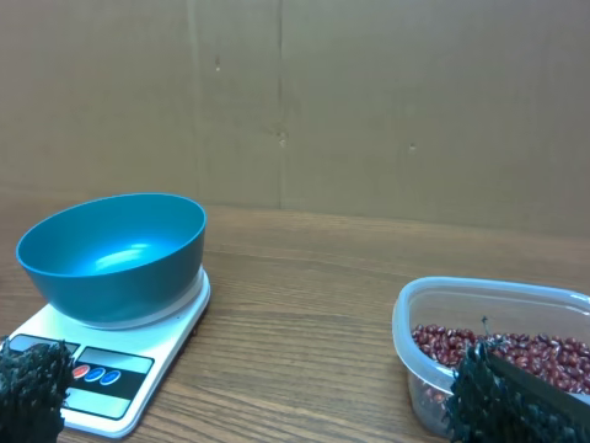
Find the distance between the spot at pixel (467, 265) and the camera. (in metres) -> approximately 0.502 metres
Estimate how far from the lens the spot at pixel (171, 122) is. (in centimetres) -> approximately 63.9 centimetres
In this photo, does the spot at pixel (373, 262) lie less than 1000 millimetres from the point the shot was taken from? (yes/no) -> yes
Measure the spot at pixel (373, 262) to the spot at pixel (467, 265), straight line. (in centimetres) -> approximately 11.4 centimetres
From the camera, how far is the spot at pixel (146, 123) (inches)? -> approximately 25.5 inches
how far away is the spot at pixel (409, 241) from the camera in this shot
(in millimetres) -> approximately 555 millimetres
